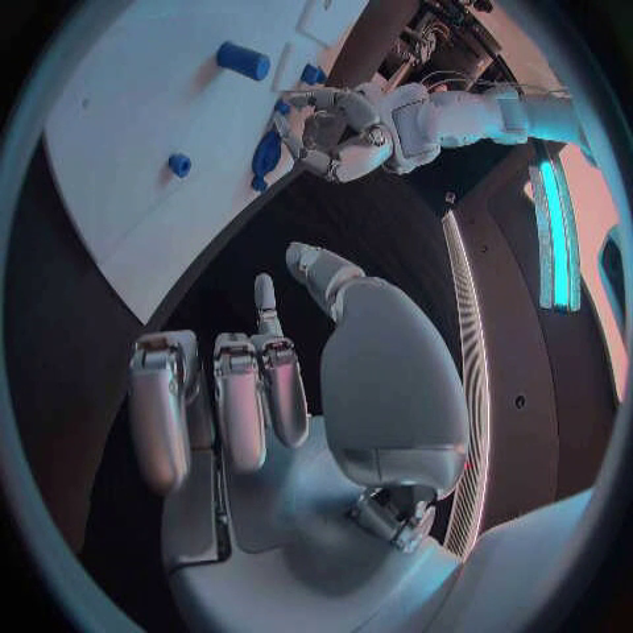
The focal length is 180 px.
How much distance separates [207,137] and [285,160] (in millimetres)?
243

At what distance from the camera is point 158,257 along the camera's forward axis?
14.3cm

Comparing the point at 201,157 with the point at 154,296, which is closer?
the point at 201,157

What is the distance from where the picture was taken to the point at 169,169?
0.096 metres

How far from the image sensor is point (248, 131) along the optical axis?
0.162 meters

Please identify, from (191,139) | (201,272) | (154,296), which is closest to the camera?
(191,139)

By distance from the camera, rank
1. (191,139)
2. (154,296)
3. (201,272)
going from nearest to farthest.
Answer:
(191,139) → (154,296) → (201,272)

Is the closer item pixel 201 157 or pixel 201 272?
pixel 201 157

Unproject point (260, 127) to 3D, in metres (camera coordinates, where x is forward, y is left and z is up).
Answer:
(0.176, 0.067, 0.195)

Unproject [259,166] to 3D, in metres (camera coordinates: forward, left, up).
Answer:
(0.222, 0.078, 0.176)

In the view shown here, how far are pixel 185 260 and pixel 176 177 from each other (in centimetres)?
10.9

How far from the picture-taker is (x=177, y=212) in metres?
0.137

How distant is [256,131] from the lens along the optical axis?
0.573ft

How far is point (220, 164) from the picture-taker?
15.7 centimetres

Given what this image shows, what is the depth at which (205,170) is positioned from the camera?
14.1 cm

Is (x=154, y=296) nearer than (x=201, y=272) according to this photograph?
Yes

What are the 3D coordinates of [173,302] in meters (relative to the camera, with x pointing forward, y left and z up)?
(0.230, 0.218, 0.017)

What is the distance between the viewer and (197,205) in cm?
16.1

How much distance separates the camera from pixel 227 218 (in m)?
0.246

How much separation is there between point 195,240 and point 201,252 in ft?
0.146

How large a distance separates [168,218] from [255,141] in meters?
0.140

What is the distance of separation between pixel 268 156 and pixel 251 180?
1.73 inches

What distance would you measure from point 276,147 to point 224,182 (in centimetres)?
9.6
